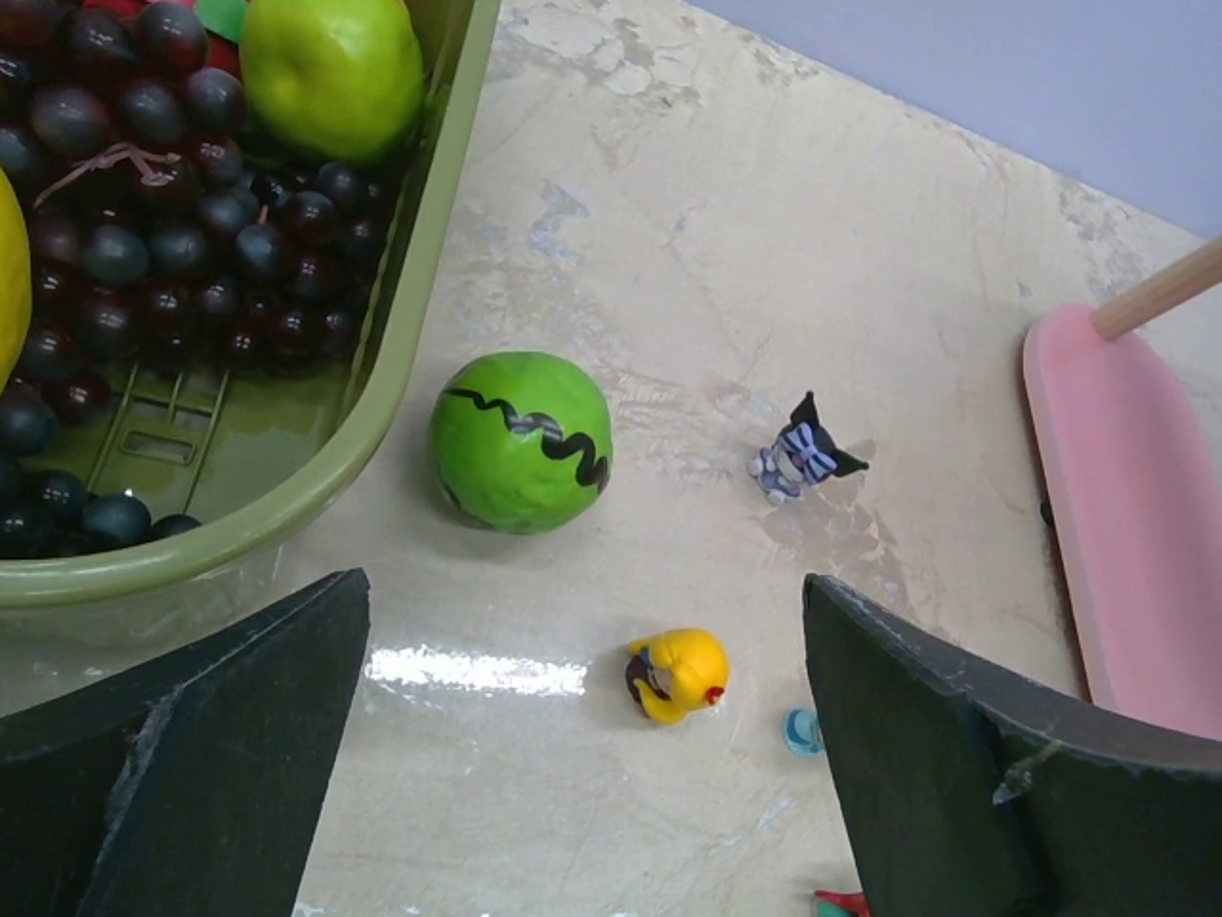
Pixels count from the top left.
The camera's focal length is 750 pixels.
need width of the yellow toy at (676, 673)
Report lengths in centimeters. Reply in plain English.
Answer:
The yellow toy at (676, 673) measures 3.4 cm across.
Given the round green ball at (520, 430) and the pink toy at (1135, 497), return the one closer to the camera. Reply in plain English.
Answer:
Of the two, the round green ball at (520, 430) and the pink toy at (1135, 497), the one nearest the camera is the round green ball.
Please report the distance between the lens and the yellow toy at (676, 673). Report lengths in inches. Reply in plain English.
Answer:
From the lens, the yellow toy at (676, 673) is about 12.2 in away.
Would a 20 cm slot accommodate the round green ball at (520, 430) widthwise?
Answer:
yes
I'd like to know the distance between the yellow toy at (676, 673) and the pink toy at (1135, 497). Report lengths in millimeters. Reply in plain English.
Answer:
Measured point to point, the yellow toy at (676, 673) and the pink toy at (1135, 497) are 417 mm apart.
